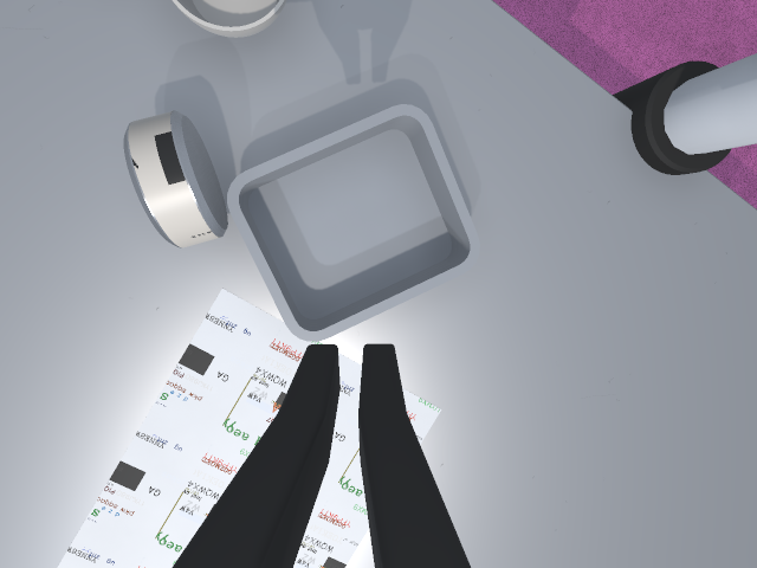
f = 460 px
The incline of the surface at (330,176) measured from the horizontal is 0 degrees.
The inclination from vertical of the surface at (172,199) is 69 degrees.
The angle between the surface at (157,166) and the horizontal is 6 degrees.
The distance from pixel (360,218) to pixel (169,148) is 14.8 centimeters.
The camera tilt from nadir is 10 degrees.
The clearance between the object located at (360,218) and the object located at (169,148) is 0.7 centimeters.
